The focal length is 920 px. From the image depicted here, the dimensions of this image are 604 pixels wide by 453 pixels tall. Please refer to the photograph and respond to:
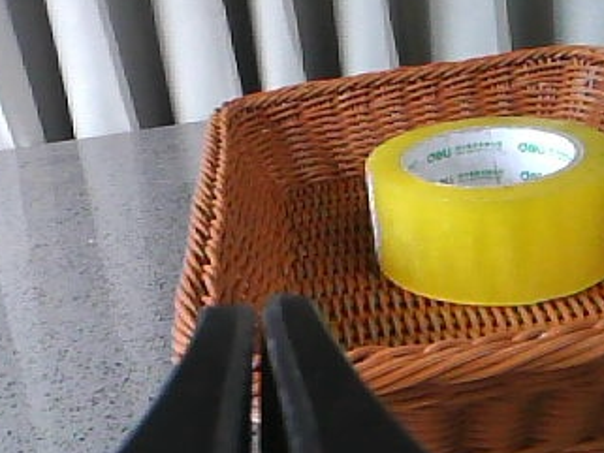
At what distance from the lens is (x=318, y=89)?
562 mm

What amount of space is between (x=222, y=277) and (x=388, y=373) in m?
0.091

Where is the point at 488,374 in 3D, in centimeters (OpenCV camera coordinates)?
(5.1, 4.1, 26.4)

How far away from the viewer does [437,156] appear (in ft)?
1.492

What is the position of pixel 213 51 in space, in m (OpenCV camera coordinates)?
(-0.075, -0.149, 0.773)

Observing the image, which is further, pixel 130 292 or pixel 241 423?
pixel 130 292

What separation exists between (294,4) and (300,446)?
0.716 m

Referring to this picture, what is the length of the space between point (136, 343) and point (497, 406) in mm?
205

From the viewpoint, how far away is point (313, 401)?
8.8 cm

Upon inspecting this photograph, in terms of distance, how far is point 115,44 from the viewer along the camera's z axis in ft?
2.506

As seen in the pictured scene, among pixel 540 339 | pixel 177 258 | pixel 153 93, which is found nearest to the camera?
pixel 540 339

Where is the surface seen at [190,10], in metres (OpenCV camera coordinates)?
(-0.093, -0.181, 0.757)

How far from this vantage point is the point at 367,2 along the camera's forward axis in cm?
76.4

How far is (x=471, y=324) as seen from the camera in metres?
0.392

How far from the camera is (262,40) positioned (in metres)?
0.774

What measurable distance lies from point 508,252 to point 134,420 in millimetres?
166

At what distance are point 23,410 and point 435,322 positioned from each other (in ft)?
0.583

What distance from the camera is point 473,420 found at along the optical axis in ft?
0.935

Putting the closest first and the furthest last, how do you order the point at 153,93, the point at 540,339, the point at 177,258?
the point at 540,339 < the point at 177,258 < the point at 153,93

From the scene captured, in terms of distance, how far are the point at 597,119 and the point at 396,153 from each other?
155 millimetres

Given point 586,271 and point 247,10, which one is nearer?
point 586,271

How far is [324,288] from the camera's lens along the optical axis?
440 mm

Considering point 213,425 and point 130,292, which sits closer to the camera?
point 213,425
